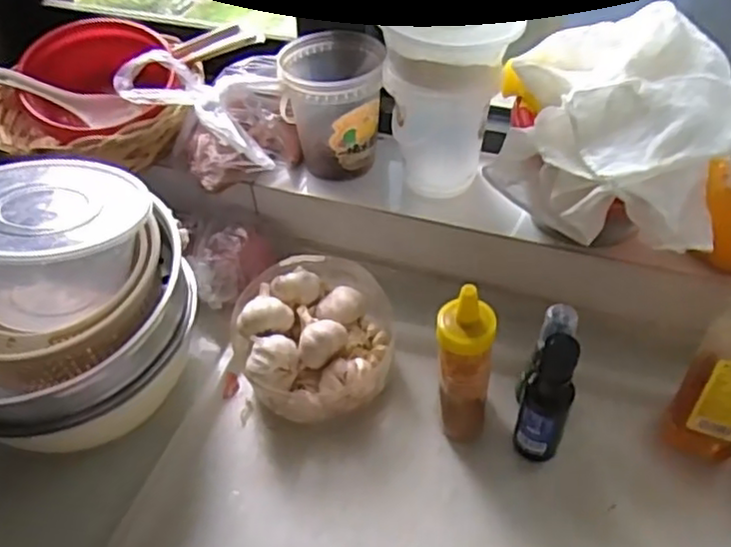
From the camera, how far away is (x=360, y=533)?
0.606 metres

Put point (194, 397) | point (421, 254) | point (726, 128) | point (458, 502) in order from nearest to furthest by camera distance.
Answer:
point (726, 128)
point (458, 502)
point (194, 397)
point (421, 254)

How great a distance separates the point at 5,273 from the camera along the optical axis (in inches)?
23.49

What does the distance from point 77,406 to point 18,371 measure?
0.212 feet

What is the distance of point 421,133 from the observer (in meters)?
0.711

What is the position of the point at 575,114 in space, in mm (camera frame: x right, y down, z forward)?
(183, -139, 584)

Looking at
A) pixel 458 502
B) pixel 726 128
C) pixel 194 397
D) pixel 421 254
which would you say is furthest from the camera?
pixel 421 254

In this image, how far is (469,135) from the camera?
27.74 inches

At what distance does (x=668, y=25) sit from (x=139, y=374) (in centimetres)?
56.2

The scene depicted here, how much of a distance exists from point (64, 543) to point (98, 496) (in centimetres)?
4.8

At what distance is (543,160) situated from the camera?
1.948ft

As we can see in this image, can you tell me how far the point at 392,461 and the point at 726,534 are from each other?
0.299 m

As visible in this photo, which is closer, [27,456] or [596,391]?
[27,456]

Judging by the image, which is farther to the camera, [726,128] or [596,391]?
[596,391]

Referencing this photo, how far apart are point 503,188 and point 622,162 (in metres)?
0.112

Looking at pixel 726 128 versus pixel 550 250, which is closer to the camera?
pixel 726 128

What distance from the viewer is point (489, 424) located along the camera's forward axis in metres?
0.673

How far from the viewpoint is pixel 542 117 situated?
60.7 cm

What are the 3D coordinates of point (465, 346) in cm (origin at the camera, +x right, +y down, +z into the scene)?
(8.7, 6.3, 57.9)

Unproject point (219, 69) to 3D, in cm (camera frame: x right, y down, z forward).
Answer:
(-18.8, -26.2, 86.2)

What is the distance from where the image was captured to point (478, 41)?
24.19 inches

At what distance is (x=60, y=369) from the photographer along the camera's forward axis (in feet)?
1.881

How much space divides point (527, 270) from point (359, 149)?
238 millimetres
